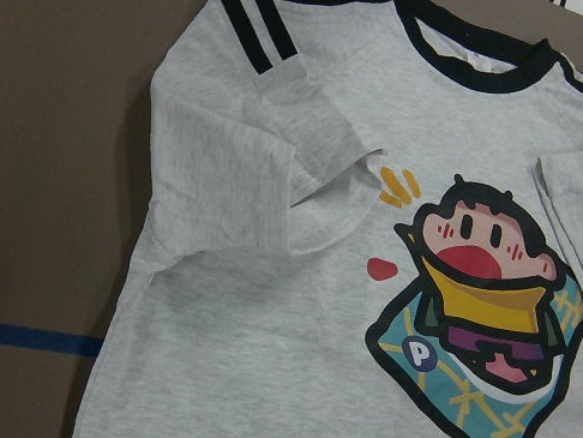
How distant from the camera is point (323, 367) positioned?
1.102 ft

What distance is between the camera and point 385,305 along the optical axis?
0.37 meters

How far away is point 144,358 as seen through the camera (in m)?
0.30

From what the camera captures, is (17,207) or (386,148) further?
(386,148)

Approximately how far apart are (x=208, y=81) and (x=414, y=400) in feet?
0.81

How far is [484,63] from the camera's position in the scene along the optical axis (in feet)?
1.62

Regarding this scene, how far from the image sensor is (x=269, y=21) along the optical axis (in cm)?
36.9

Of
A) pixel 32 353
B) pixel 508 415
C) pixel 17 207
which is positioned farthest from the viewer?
pixel 508 415

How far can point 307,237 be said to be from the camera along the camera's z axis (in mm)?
329

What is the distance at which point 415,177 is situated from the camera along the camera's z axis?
0.42 m

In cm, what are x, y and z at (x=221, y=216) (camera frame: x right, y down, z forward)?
(-3.8, -0.1, 30.3)

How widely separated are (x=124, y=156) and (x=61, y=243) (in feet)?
0.21

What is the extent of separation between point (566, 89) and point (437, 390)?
0.32 metres

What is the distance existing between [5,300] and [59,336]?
33mm

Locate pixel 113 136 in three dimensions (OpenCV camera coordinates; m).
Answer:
(-0.108, -0.050, 0.340)

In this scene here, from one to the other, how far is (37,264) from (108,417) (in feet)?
0.29

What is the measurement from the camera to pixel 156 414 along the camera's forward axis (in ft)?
0.96

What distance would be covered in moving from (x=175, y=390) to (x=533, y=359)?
10.07 inches

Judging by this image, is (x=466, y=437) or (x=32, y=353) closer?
(x=32, y=353)

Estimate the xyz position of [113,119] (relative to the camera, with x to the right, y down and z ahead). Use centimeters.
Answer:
(-11.0, -6.1, 34.4)

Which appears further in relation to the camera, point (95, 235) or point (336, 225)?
point (336, 225)

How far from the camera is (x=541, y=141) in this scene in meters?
0.49

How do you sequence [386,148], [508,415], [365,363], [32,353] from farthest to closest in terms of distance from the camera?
1. [386,148]
2. [508,415]
3. [365,363]
4. [32,353]
